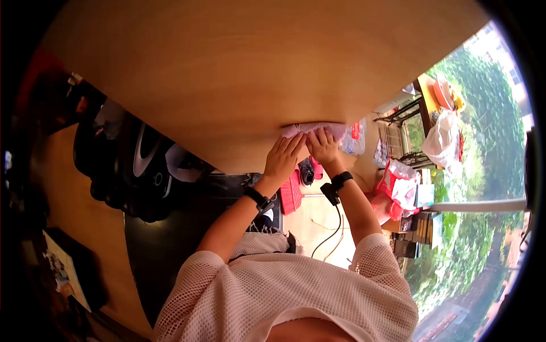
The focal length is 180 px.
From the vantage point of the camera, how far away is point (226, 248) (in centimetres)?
31.9

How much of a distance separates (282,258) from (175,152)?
1.109 metres

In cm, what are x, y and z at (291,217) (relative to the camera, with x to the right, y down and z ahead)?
(14.9, 36.7, 134.8)

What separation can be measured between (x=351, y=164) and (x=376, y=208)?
0.468 m

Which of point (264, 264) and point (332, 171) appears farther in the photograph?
point (332, 171)

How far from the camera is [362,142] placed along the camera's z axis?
1296mm

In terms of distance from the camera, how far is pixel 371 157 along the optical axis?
1505mm

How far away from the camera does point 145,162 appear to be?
835 millimetres

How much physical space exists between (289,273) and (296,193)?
1118 millimetres

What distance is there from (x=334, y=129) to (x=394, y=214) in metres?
1.200

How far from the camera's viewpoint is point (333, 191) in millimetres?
449

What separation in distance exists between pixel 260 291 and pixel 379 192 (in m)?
1.432

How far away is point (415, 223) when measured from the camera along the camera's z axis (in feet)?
3.773

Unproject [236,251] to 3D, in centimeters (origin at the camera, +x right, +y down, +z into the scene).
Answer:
(-8.6, 18.9, 37.8)

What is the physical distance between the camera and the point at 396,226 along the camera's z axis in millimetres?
1180

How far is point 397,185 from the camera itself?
1.031 meters

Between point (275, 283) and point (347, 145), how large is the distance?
54.25 inches

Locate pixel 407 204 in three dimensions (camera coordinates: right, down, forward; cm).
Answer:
(110.4, 27.2, 110.0)

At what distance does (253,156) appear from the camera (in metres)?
1.024
